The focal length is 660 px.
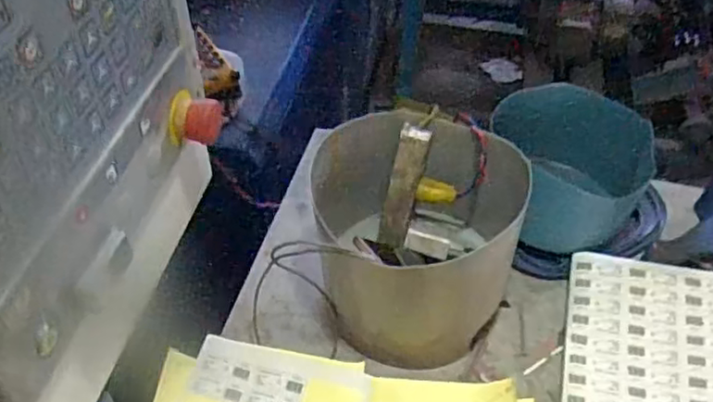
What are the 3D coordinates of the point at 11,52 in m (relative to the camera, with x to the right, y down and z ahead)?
(-0.189, -0.081, 0.360)

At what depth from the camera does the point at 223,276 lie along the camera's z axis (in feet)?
2.726

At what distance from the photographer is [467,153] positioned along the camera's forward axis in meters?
0.767

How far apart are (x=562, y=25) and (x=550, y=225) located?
118.9 cm

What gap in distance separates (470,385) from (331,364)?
0.151 m

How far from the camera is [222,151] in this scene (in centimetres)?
93.9

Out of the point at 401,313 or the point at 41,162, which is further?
the point at 401,313

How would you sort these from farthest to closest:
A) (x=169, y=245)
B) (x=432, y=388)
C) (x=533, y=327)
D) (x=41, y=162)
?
(x=533, y=327) → (x=432, y=388) → (x=169, y=245) → (x=41, y=162)

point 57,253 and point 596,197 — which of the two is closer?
point 57,253

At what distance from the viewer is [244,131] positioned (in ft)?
3.198

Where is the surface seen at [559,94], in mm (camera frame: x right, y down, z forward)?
(268, -140, 867)

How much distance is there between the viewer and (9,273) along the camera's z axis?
1.253 ft

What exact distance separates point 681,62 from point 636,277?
1074 millimetres

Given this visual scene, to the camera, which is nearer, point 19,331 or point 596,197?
point 19,331

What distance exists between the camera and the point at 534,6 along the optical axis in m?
1.975

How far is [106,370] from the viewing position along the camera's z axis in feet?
1.743

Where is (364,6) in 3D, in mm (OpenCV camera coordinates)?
(21, -514, 1736)

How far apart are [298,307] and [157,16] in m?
0.400

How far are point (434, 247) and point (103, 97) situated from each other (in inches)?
16.37

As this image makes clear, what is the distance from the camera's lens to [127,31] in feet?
1.555

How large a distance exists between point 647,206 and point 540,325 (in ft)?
0.832

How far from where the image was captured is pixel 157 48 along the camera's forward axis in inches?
20.35

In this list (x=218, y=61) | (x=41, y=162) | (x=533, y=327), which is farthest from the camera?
(x=218, y=61)
